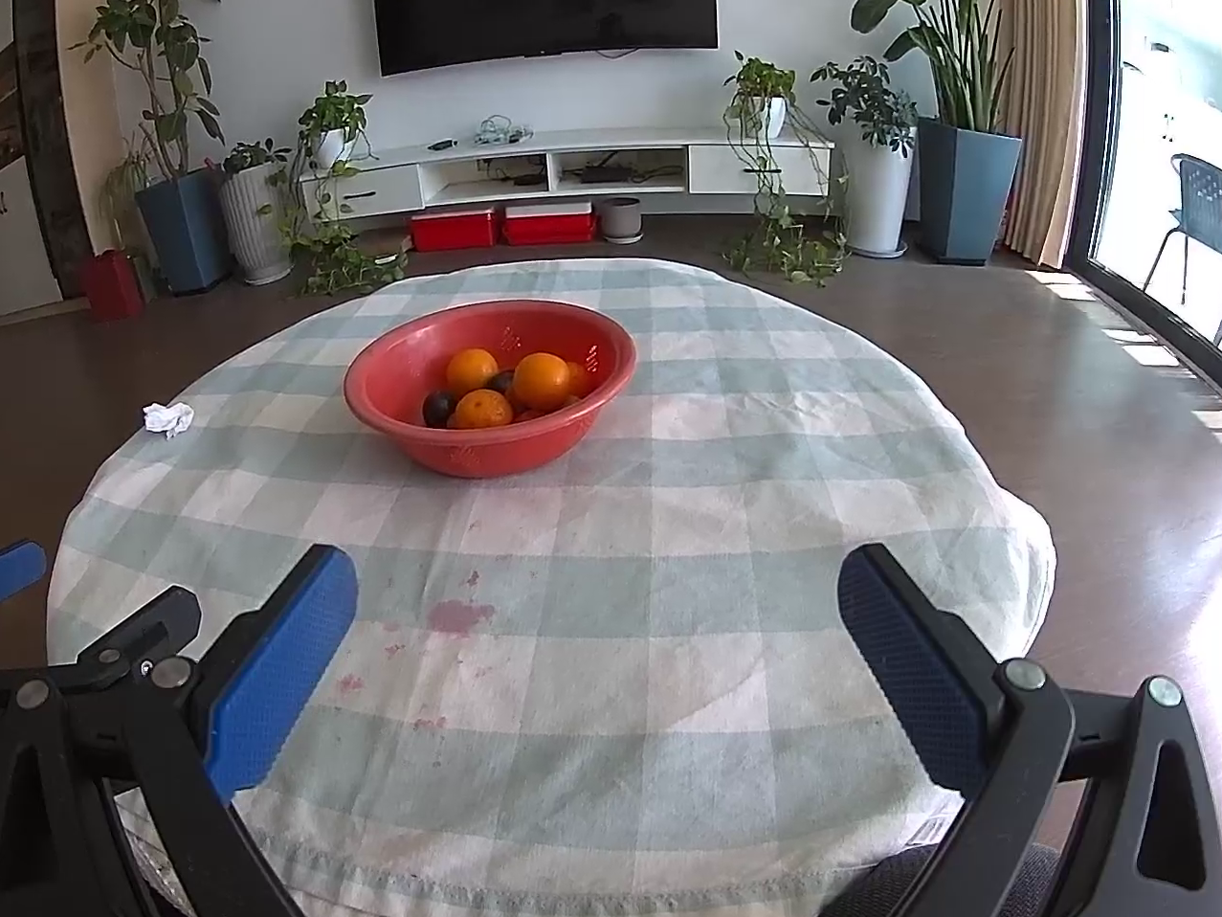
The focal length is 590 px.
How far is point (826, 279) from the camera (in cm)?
186.5
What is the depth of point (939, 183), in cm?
187.4
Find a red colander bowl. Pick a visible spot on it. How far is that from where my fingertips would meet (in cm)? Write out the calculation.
Where the fingertips would meet: at (600, 543), depth ≈ 12.9 cm
Red colander bowl: at (388, 384), depth ≈ 40.7 cm
Forward = object depth − fingertip depth = 40.7 − 12.9 = 27.8 cm
Right of the fingertips ≈ -15.0 cm
Down from the fingertips ≈ -3.4 cm
Distance = √(forward² + right² + down²) = √(27.8² + (-15.0)² + (-3.4)²) = 31.8 cm
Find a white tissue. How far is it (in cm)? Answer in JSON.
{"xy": [170, 418], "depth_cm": 41.0}
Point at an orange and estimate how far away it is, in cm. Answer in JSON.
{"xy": [543, 375], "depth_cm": 37.3}
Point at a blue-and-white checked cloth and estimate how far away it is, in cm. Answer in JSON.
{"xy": [595, 716], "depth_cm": 22.2}
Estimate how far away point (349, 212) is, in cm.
209.3
